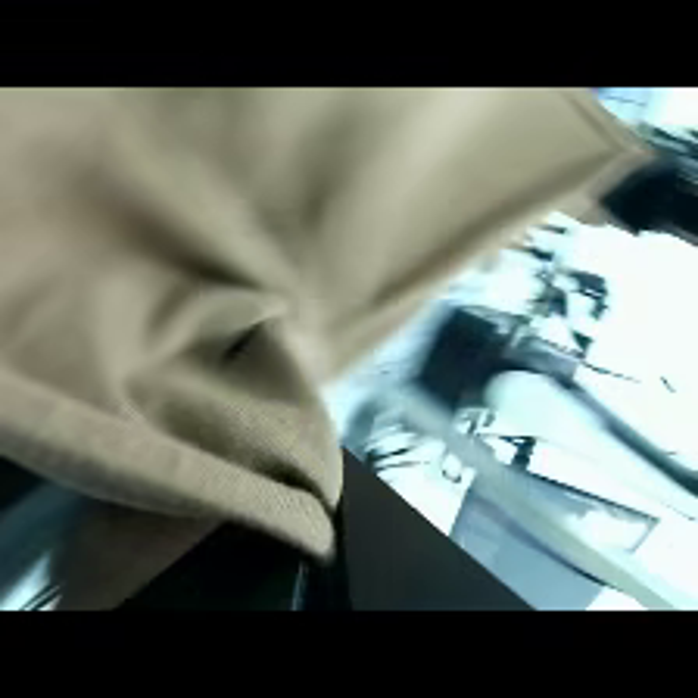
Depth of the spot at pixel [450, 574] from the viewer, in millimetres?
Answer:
119 mm.
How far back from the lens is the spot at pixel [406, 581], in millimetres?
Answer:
118 mm.
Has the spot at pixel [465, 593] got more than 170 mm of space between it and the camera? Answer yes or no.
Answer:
No.
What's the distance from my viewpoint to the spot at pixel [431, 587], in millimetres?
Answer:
115 mm.
